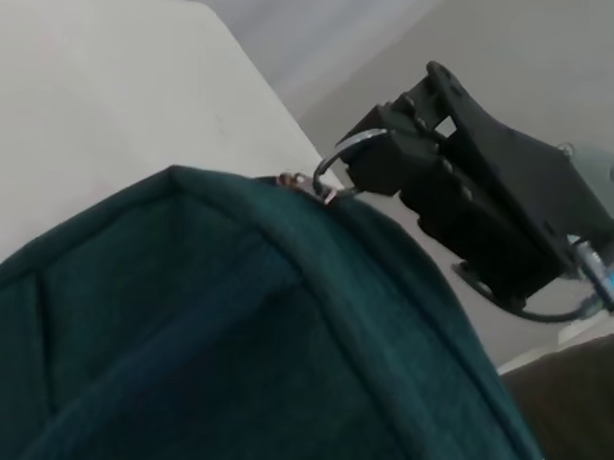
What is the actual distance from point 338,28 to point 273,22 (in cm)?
26.9

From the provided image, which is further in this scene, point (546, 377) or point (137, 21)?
point (546, 377)

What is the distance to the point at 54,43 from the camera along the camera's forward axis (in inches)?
22.01

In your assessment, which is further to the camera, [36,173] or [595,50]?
[595,50]

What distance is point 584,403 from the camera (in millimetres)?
1046

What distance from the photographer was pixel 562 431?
106.3 centimetres

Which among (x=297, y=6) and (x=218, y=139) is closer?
(x=218, y=139)

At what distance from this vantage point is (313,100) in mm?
1715

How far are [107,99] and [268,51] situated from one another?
0.60 meters

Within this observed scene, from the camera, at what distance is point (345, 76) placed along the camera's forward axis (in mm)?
1693

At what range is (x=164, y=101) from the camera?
0.64m

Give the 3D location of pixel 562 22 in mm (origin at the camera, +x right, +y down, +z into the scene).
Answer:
(472, -385, 1566)

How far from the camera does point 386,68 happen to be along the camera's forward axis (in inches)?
66.50

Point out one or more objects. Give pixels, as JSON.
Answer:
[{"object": "zipper ring", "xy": [338, 153]}]

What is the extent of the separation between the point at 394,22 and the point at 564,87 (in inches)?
14.26

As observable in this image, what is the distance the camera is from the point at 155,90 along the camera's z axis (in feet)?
2.10

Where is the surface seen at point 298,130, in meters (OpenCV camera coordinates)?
(-0.008, -0.100, 0.847)

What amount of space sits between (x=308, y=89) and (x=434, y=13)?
29.2cm
